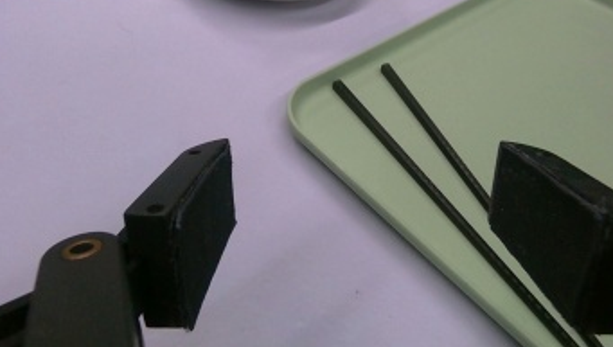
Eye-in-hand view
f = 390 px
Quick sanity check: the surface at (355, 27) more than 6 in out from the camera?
Yes.
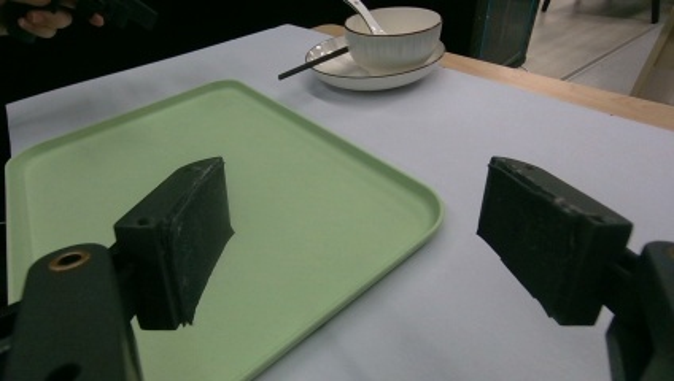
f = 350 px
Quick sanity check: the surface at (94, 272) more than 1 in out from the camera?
Yes.
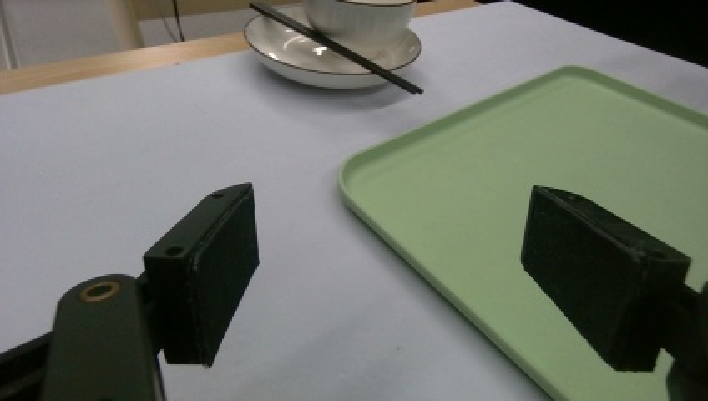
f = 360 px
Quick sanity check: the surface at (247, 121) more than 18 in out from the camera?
No.
